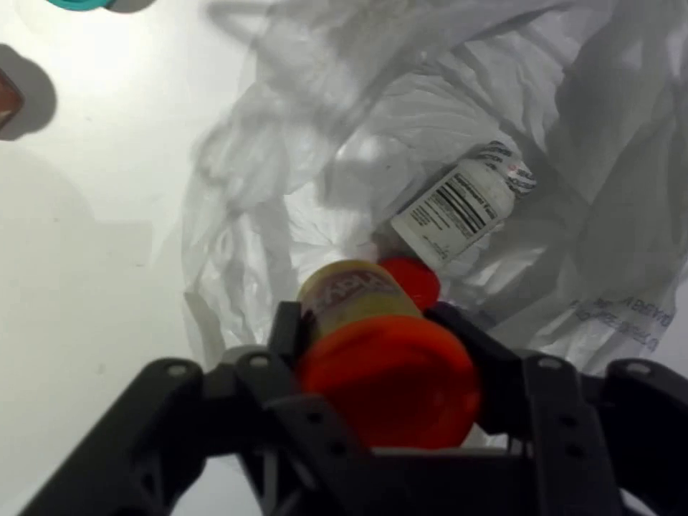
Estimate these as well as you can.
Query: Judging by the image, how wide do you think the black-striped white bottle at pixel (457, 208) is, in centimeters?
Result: Something like 4.6 cm.
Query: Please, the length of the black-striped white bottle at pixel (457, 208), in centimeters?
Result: About 8.4 cm.
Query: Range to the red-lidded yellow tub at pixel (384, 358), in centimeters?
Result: Estimated at 12.8 cm.
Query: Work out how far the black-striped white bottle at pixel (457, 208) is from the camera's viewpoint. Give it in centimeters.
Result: Approximately 32.4 cm.
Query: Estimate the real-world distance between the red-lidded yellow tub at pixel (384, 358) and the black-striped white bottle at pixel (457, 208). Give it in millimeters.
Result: The distance is about 223 mm.
